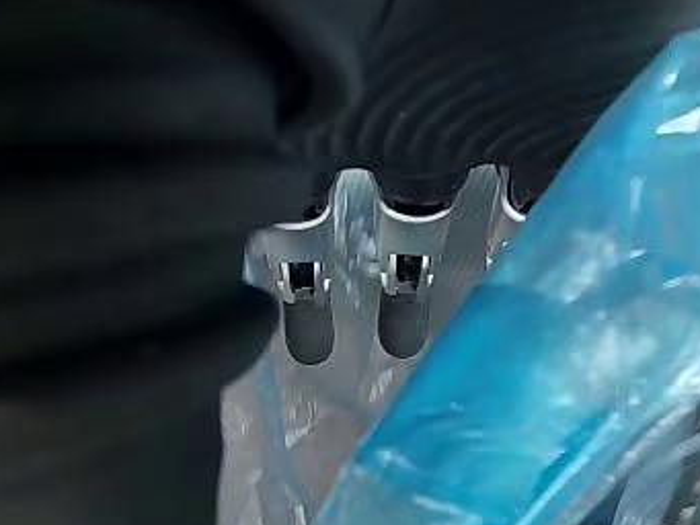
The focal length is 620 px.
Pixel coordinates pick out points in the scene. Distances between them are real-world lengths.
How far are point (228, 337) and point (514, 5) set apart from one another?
0.04 meters

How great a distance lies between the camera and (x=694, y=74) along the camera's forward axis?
100mm

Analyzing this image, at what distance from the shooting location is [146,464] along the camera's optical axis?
0.192 ft

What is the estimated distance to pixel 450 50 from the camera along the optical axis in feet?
0.23

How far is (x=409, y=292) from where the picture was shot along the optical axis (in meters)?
0.15

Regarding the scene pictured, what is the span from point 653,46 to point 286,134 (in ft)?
0.15

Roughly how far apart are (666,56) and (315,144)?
5.2 cm

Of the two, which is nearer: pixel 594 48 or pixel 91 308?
pixel 91 308

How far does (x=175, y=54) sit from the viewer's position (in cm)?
5.0

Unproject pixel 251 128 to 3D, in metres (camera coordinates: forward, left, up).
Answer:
(0.059, 0.009, 0.012)

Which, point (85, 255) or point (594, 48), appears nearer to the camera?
point (85, 255)

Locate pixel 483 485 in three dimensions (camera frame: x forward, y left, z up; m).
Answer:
(0.091, -0.021, -0.034)

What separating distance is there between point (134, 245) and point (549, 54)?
0.05 meters

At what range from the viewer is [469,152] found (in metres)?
0.09

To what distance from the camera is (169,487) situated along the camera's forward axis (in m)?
0.06

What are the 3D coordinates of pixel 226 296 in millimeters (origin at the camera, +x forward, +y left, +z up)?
(64, 12, -4)

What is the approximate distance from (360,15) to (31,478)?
1.97 inches

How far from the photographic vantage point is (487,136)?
0.284ft

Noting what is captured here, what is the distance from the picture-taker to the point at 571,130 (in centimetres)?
9.0

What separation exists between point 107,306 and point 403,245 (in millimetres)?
88

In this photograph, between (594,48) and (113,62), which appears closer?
(113,62)
